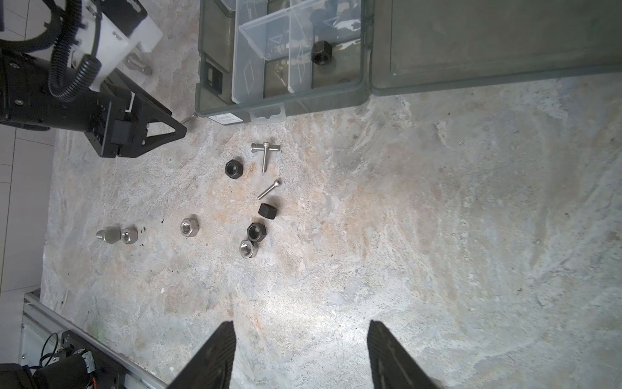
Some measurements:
Query: If this image is rotated 90 degrees counterclockwise, would the black nut at (256, 231) end up above or below the gripper?
Result: below
Query: A person stands in front of the camera, facing it. Which of their hands, right or left, is nearer to the silver nut at (189, 227)?
Result: right
